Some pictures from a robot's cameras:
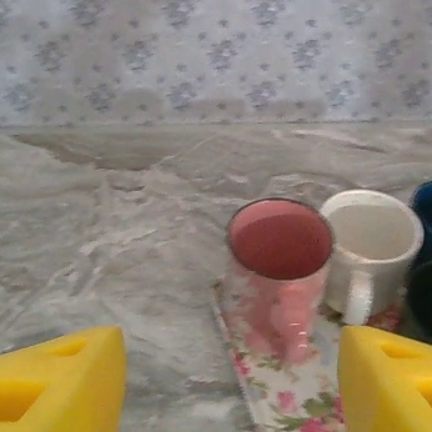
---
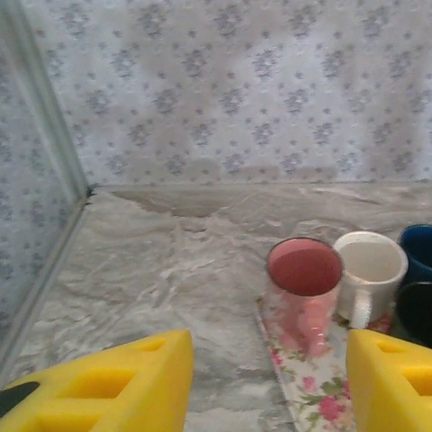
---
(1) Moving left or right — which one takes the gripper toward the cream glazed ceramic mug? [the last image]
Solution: right
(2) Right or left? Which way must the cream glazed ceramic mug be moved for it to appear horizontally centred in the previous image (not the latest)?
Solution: left
